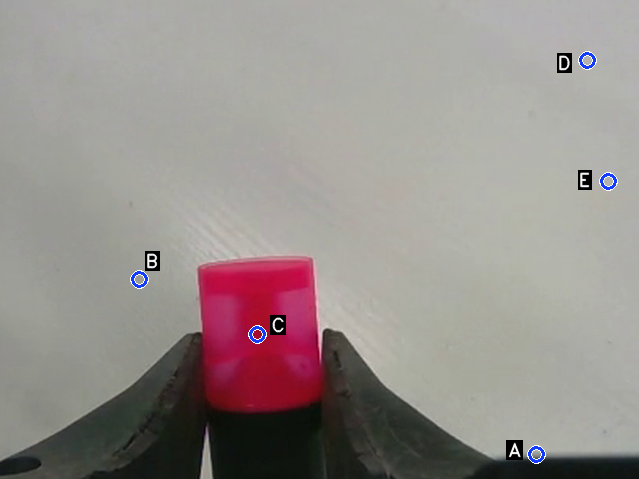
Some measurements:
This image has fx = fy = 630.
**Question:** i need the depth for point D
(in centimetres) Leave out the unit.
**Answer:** 29.8

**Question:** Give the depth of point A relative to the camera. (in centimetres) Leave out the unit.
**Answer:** 25.5

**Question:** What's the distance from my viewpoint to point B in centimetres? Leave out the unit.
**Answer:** 28.8

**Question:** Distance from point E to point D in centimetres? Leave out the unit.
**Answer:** 5.9

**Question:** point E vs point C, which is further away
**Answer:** point E

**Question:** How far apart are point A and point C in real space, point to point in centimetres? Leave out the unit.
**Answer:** 17.3

